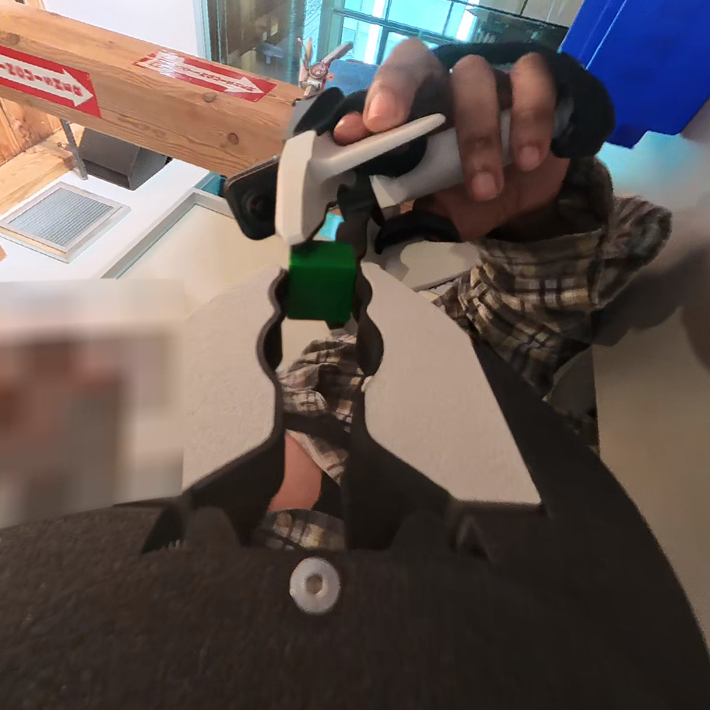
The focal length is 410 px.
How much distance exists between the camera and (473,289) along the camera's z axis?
1.211ft

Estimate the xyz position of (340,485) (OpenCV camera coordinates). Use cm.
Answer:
(-1.4, 10.8, 37.6)

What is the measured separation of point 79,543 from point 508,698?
0.054 metres

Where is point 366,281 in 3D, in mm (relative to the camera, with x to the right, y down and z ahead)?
(3, -22, 115)

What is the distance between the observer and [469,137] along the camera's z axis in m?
0.167

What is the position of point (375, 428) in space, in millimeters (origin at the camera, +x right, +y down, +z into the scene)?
(3, 12, 76)

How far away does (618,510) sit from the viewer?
69 millimetres

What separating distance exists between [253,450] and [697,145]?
17.62 inches

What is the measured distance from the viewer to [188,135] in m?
0.837

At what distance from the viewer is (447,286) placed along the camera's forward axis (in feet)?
1.552

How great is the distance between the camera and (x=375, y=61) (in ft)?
13.892

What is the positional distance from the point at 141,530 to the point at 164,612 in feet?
0.045

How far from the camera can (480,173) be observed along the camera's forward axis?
0.558 feet

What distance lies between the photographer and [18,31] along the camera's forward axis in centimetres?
79.3

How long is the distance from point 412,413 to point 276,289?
2.13 inches

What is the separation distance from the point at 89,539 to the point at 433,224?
0.168m

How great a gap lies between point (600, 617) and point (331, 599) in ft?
0.108

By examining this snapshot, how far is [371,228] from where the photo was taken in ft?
0.630
